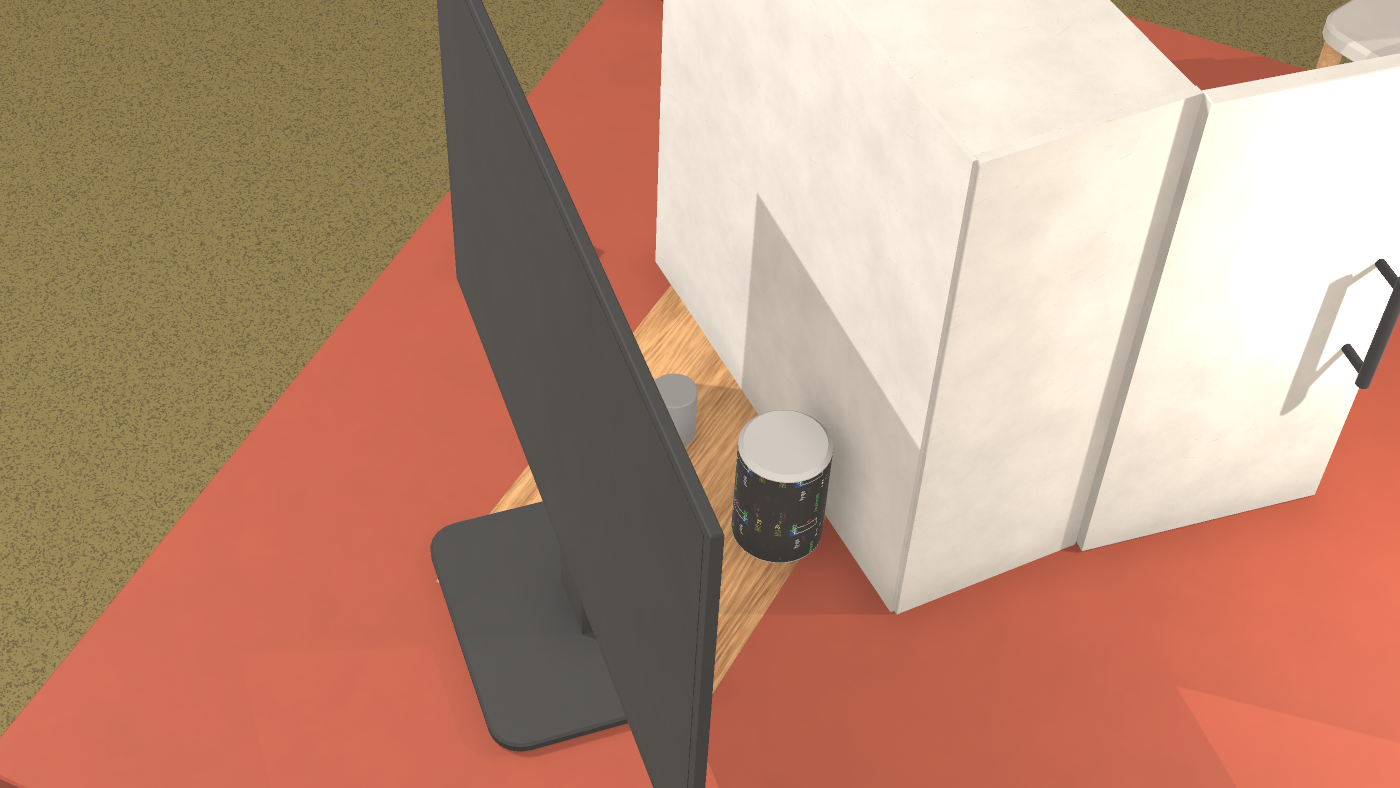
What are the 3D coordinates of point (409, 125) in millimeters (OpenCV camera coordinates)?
(-460, -425, 3224)

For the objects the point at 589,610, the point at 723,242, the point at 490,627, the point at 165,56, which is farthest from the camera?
the point at 165,56

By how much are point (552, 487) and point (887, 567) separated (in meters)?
0.280

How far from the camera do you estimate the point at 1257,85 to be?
1.318 m

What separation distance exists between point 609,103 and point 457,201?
1.443ft

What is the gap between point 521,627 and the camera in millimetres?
1573

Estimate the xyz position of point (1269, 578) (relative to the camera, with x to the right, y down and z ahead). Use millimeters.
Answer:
(461, 149, 1646)

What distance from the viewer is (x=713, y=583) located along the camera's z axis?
110.2 centimetres

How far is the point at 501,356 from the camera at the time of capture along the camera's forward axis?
1572 mm

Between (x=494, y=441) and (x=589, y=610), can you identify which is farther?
(x=494, y=441)

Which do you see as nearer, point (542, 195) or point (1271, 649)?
point (542, 195)

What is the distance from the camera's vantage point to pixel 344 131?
3.208 metres

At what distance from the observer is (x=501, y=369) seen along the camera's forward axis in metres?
1.586

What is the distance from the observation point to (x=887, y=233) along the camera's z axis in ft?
4.594

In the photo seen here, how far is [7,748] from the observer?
1496 millimetres

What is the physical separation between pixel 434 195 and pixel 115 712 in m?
1.687

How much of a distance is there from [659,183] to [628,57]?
0.315m
